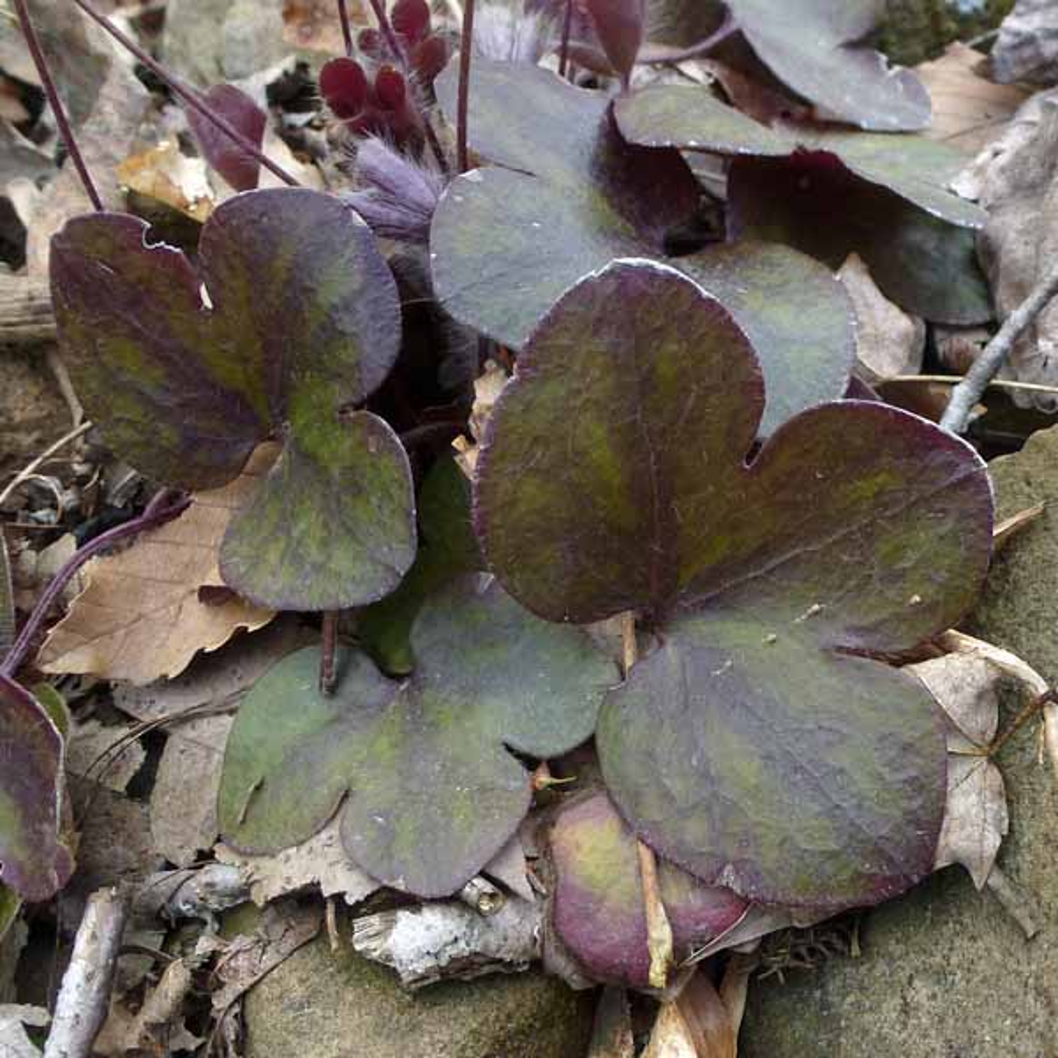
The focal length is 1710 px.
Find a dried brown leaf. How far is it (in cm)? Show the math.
Pixel: (157, 596)
Endpoints: (52, 672), (274, 457)
Size in the image = sqrt((274 - 52)^2 + (672 - 457)^2) = 309 px
Actual size ≈ 3.7 cm
Depth = focal length * actual size / size in the image = 1710 * 3.7 / 309 = 20.5 cm
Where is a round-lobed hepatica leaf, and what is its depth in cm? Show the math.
Pixel: (739, 584)
Endpoints: (586, 283), (893, 891)
Size in the image = sqrt((893 - 586)^2 + (891 - 283)^2) = 681 px
Actual size ≈ 6.9 cm
Depth = focal length * actual size / size in the image = 1710 * 6.9 / 681 = 17.3 cm
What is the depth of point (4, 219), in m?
0.25
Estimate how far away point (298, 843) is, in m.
0.18
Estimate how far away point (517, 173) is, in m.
0.19
